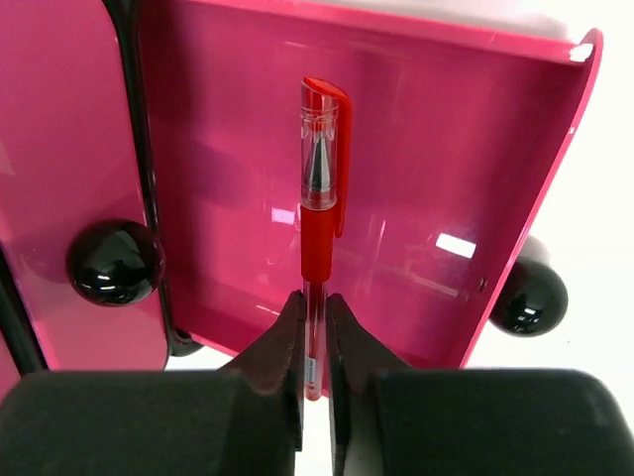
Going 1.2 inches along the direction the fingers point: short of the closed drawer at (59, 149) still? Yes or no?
No.
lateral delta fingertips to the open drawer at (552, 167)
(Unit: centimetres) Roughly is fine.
Right: 6 centimetres.
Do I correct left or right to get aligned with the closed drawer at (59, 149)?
Left.
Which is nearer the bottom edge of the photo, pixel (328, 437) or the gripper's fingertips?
Pixel (328, 437).
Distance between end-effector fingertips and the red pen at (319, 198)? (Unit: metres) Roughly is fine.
0.05 metres.
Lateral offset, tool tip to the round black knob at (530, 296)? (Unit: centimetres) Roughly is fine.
Right: 8 centimetres.
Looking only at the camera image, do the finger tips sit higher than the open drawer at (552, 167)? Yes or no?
No.
